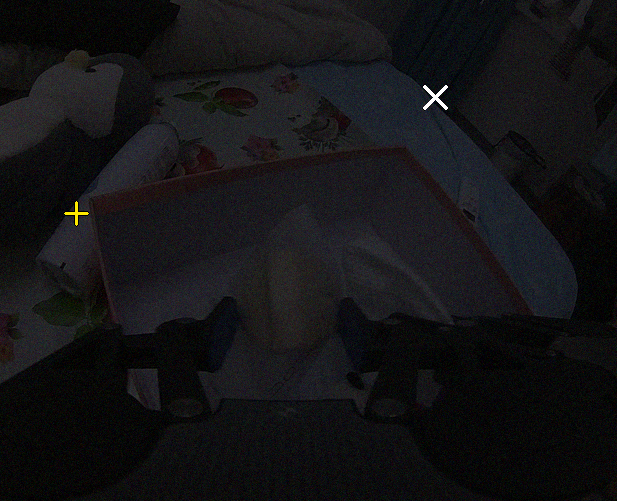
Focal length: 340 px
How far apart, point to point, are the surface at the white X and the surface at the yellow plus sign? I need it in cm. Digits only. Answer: 225.1
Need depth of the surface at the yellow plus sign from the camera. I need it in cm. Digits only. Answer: 24.7
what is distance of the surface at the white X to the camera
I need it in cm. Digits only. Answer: 199.5
